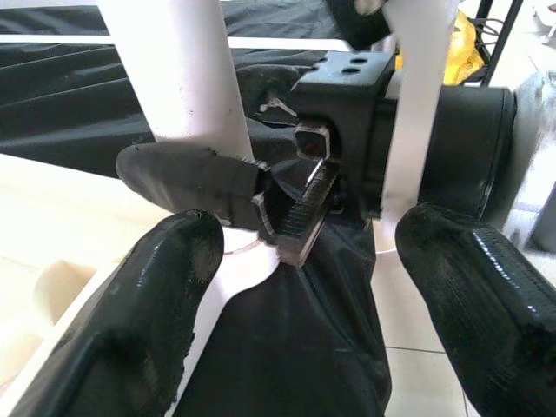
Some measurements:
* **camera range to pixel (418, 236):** 8.7 centimetres
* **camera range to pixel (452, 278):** 7.2 centimetres
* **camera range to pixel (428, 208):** 8.7 centimetres
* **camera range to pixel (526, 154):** 8.5 centimetres
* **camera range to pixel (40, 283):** 15.8 centimetres
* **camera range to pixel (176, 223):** 8.4 centimetres
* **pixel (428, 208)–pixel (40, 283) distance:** 16.4 centimetres
